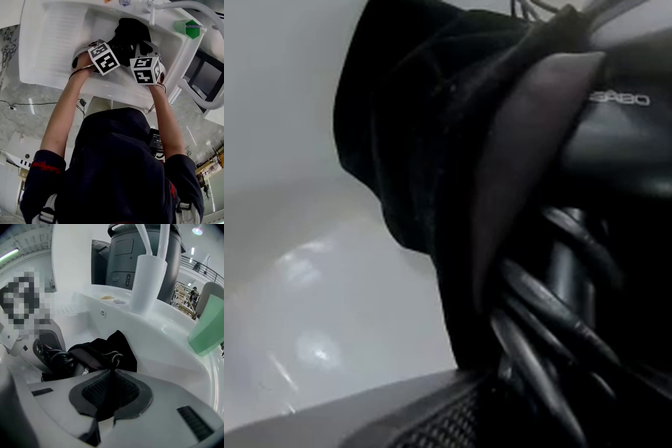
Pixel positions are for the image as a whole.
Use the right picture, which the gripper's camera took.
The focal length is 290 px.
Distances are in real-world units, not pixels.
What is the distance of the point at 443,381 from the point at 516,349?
2.3 centimetres

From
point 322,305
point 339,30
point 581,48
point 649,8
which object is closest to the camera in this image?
point 649,8

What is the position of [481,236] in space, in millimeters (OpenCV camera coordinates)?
(10, 4, 86)

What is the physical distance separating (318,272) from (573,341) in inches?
5.44

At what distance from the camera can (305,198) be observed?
6.65 inches

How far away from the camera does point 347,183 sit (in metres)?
0.178

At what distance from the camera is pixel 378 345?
0.146m

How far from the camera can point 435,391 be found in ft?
0.242

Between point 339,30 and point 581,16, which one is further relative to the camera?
point 339,30

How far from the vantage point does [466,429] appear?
72mm

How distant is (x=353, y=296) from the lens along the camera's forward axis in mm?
157

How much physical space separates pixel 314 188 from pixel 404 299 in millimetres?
81

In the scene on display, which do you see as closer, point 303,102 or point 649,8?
point 649,8

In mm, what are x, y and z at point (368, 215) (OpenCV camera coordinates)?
(-46, -5, 174)

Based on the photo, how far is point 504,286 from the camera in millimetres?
86

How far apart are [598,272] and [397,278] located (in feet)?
0.352

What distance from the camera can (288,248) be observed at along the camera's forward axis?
16.7cm

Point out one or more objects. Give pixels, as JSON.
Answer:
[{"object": "black hair dryer", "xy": [629, 129]}]
